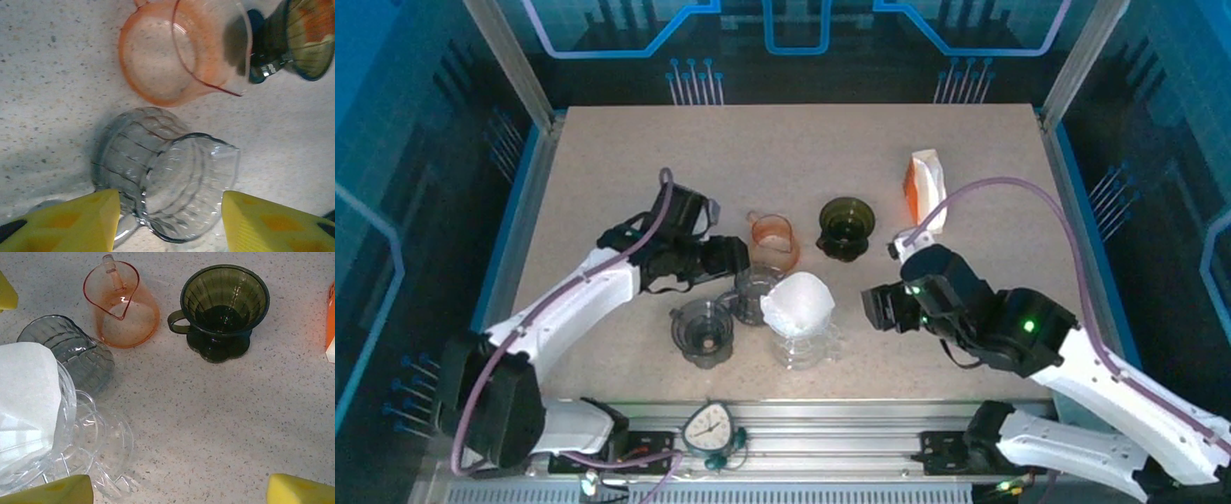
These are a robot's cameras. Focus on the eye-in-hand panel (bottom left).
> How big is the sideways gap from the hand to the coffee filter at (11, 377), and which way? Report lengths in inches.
Should be 4.8 in to the left.
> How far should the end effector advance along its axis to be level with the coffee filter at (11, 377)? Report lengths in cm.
About 9.7 cm.
